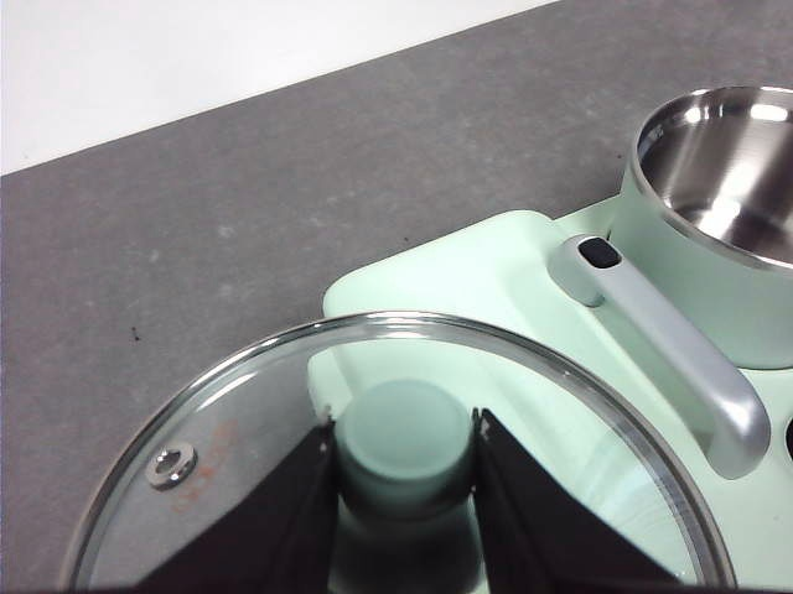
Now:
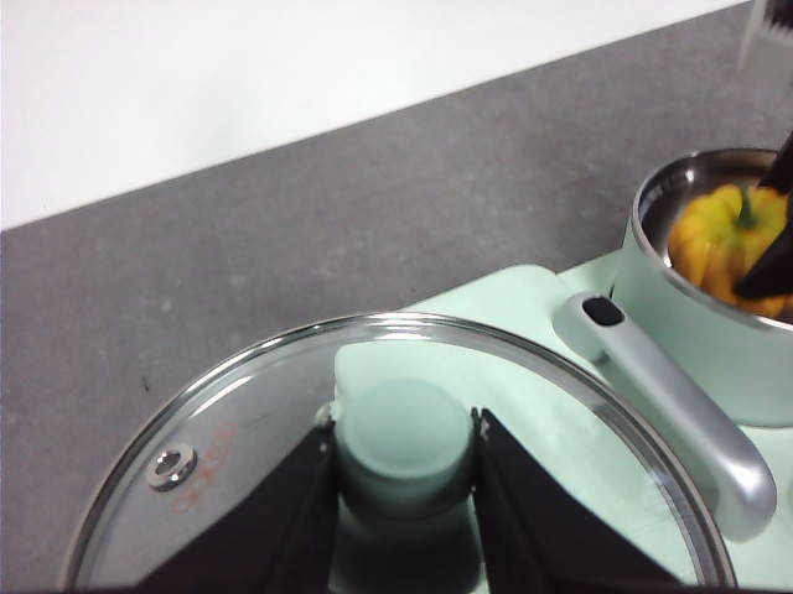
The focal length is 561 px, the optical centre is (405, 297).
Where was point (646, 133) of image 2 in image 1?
[646, 77]
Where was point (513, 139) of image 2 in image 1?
[509, 84]
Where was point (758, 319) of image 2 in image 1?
[759, 259]
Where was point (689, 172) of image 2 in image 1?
[691, 111]
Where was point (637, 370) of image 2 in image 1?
[634, 311]
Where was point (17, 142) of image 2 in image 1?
out of view
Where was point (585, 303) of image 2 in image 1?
[581, 245]
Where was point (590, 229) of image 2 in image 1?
[587, 176]
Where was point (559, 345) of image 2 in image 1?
[554, 291]
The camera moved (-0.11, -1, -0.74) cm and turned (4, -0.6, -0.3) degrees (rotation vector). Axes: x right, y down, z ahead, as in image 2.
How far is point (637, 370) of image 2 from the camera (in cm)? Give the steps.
In image 1: (634, 311)
Lens distortion: small
Corrected for the turn = (634, 311) rotated by (-4, 0.6, 0.3) degrees = (642, 352)
Parallax in y = 352 - 370 = -18 px
Pixels from centre = 352 - 297 = 55 px
Depth = (focal length · move down - pixels from centre · move ahead) / parallax = (561 · (-1) - 55 · (-0.74)) / (-18) = (-561 - (-40.7)) / (-18) = -520.3 / (-18) = 28.9 cm
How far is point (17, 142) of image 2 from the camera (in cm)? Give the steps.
In image 1: out of view, so can't triangulate
Depth by eye ≈ 55.1 cm
